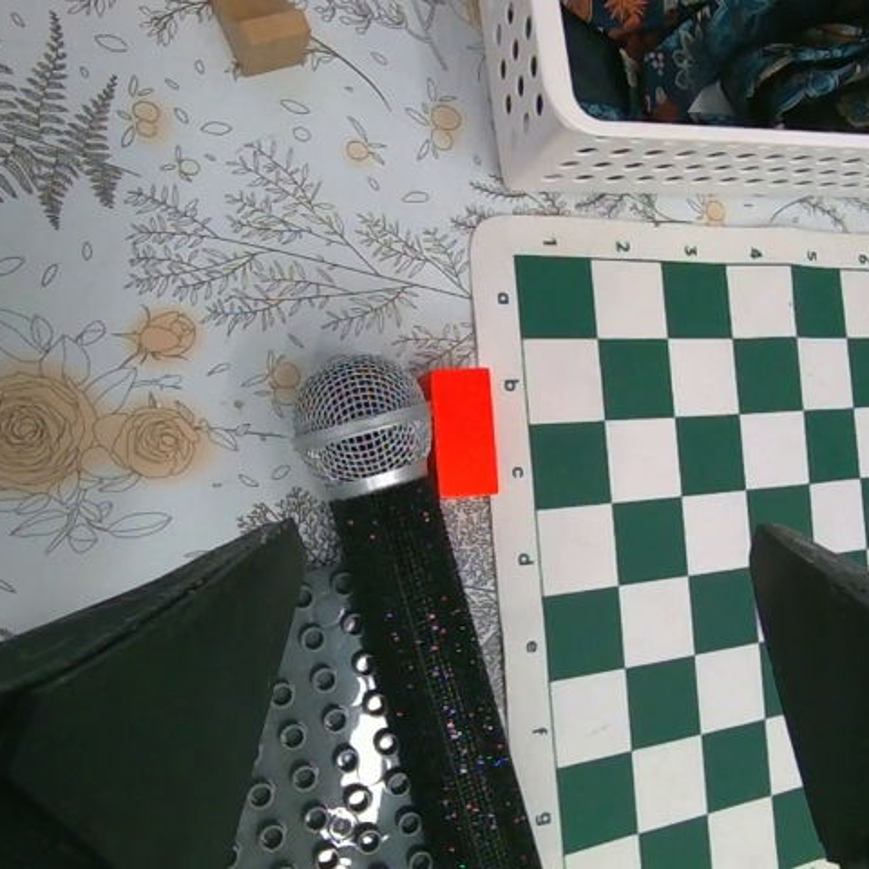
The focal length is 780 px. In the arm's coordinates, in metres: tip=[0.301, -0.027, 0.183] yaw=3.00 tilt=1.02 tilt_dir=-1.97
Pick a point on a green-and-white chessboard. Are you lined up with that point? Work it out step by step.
Green-and-white chessboard: at (754, 375)
Spot straight below the gripper: (377, 531)
Error right in the picture ≈ 0.190 m
Error up in the picture ≈ 0.076 m
Picture right, in the arm's axes = (cos(yaw), sin(yaw)) = (cos(3.00), sin(3.00)) = (-0.990, 0.141)
Picture up, in the arm's axes = (-sin(yaw), cos(yaw)) = (-0.141, -0.990)
Move = error right × picture right + error up × picture up = 0.190 × (-0.990, 0.141) + 0.076 × (-0.141, -0.990) = (-0.199, -0.048) m
Goal = tip + move = (0.301, -0.027) + (-0.199, -0.048) = (0.102, -0.075) m
Distance to move = √((-0.199)² + (-0.048)²) = 0.205 m
Lined up (within 0.02 m)? 0.205 ≥ 0.02, so no
